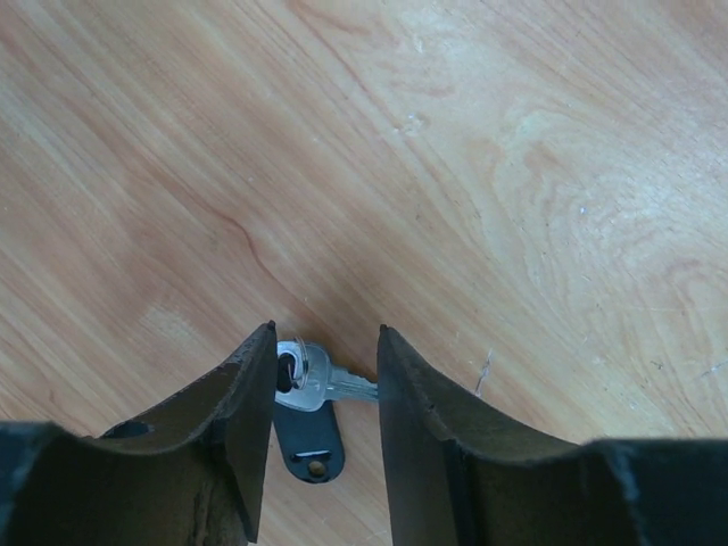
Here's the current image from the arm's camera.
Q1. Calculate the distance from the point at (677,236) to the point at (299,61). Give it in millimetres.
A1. approximately 114mm

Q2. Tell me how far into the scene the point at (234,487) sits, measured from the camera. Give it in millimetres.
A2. approximately 72mm

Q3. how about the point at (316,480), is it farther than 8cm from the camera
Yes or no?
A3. yes

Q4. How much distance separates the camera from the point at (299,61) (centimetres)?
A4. approximately 14.1cm

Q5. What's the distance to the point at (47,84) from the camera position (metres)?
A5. approximately 0.155m

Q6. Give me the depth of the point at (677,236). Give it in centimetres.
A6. approximately 13.6cm

